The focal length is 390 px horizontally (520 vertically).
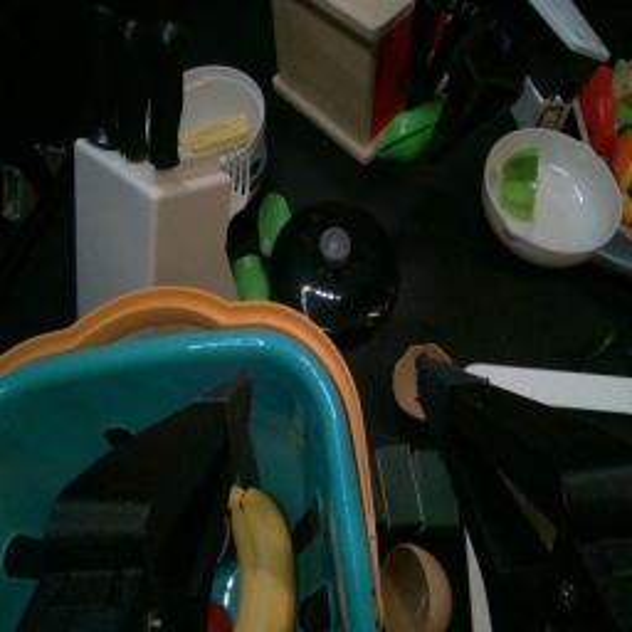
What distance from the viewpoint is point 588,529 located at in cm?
6.8

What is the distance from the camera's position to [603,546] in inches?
2.68

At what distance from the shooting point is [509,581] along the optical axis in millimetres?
97

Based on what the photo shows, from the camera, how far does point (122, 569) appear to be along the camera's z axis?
2.77 inches

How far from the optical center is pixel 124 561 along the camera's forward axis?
70mm

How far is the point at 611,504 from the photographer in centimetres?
6.8

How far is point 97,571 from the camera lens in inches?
2.77
